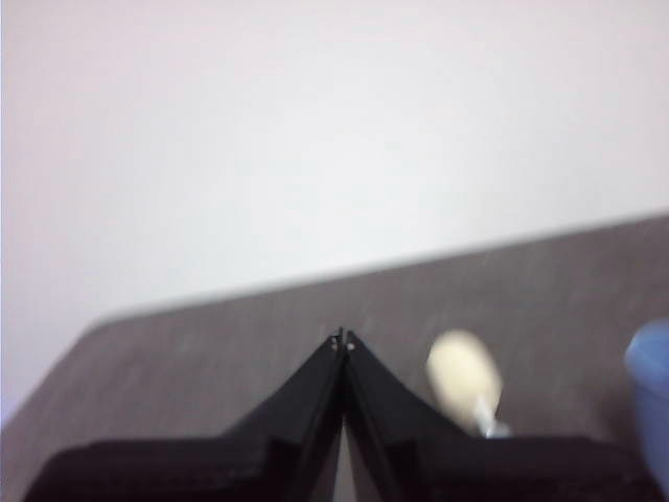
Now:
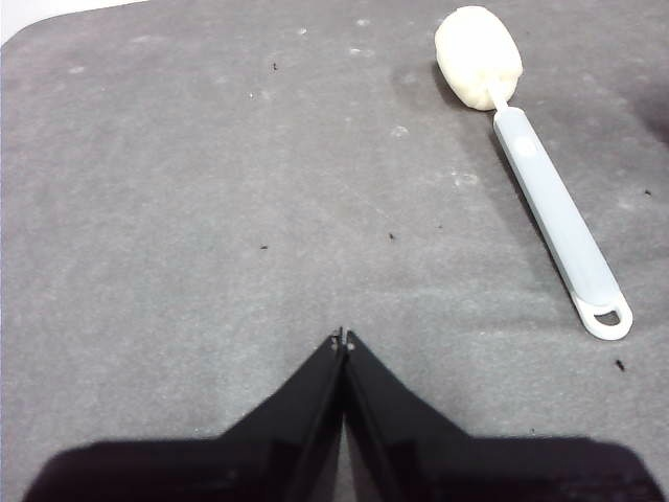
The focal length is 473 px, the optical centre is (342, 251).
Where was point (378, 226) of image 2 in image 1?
out of view
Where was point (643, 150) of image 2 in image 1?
hidden
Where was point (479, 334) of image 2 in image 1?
out of view
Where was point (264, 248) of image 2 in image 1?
out of view
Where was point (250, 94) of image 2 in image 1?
hidden
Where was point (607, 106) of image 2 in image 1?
[576, 417]
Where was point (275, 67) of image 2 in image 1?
hidden
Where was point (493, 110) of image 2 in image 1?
[484, 421]
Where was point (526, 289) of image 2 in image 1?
out of view
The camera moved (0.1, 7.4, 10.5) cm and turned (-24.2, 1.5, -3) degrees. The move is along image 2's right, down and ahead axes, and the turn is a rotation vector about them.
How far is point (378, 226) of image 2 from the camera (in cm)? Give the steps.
Match in image 1: out of view, so can't triangulate
Depth by eye ≈ 27.2 cm
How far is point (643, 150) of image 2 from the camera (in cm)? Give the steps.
Match in image 1: hidden, so can't triangulate
Depth by eye ≈ 29.6 cm
